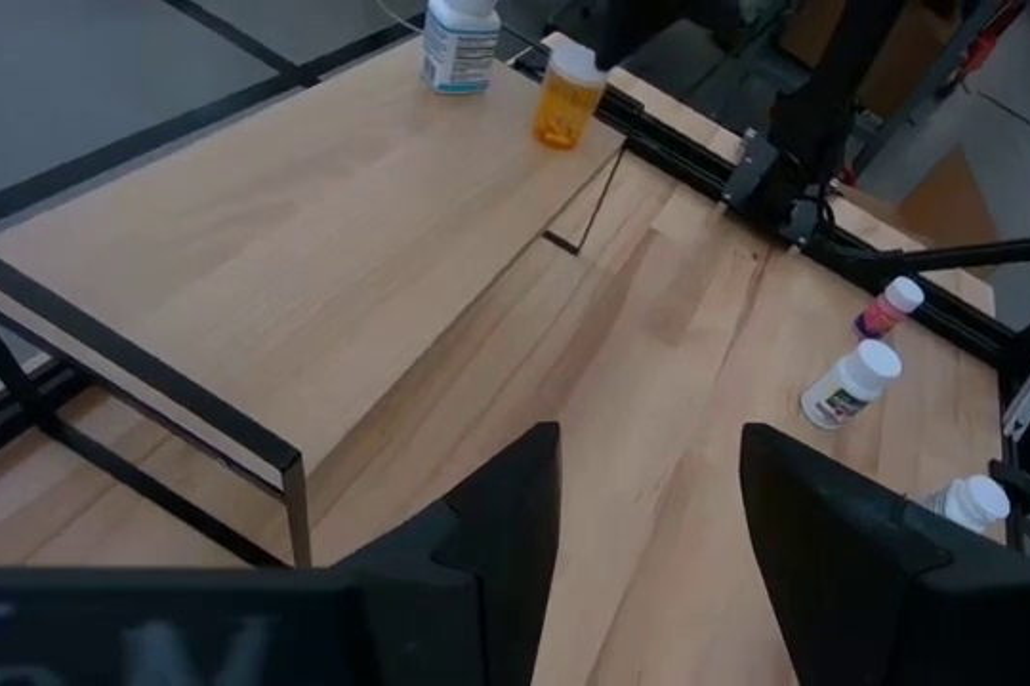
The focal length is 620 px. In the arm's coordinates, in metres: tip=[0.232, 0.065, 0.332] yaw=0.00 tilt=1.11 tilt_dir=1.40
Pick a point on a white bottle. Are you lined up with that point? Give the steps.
White bottle: pixel (458, 44)
Going straight down, the gripper lands: below the image
Gap right in the image ~ -0.081 m
Gap up in the image ~ 0.417 m
Image right, in the arm's axes = (cos(yaw), sin(yaw)) = (cos(0.00), sin(0.00)) = (1.000, 0.000)
Image up, in the arm's axes = (-sin(yaw), cos(yaw)) = (0.000, 1.000)
Move = gap right * image right + gap up * image up = -0.081 * (1.000, 0.000) + 0.417 * (0.000, 1.000) = (-0.081, 0.417) m
Target = tip + move = (0.232, 0.065) + (-0.081, 0.417) = (0.151, 0.482) m
Distance to move = sqrt((-0.081)**2 + 0.417**2) = 0.425 m
Lined up (within 0.02 m)? 0.425 >= 0.02, so no
